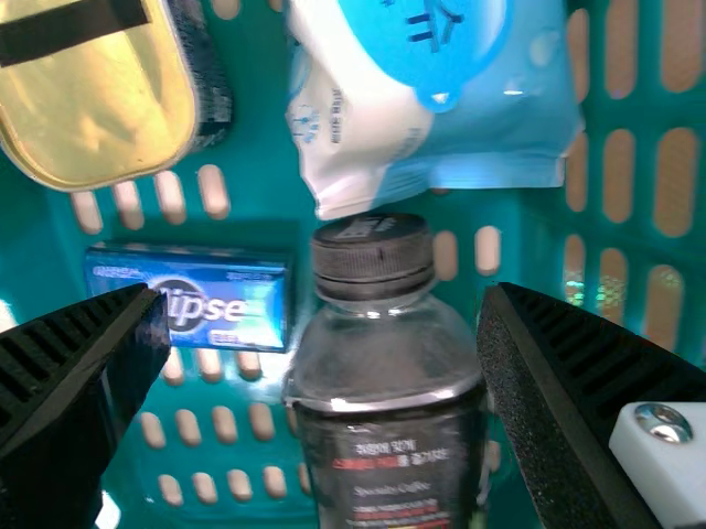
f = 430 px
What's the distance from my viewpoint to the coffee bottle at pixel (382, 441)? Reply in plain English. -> About 123 millimetres from the camera.
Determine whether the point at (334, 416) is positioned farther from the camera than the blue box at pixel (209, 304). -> no
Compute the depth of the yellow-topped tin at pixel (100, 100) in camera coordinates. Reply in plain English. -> Its depth is about 115 millimetres.
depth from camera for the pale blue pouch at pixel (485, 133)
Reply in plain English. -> 125 millimetres from the camera.
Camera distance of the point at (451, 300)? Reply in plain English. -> Looks like 188 millimetres.
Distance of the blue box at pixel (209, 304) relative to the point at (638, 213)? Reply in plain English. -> About 142 millimetres, straight-line.
